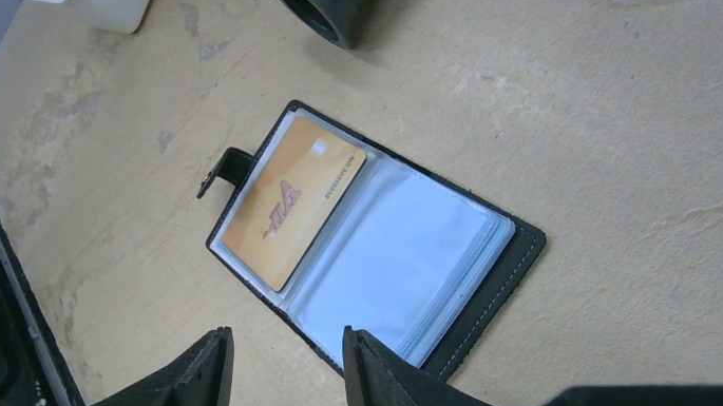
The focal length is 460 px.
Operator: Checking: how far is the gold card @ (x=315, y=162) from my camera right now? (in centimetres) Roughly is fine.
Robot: 25 cm
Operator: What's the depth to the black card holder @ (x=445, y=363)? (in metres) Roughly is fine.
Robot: 0.19 m
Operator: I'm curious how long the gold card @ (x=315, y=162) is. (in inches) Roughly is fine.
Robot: 3 in
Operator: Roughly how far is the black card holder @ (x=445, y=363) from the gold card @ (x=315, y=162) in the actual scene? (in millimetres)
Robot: 120 mm
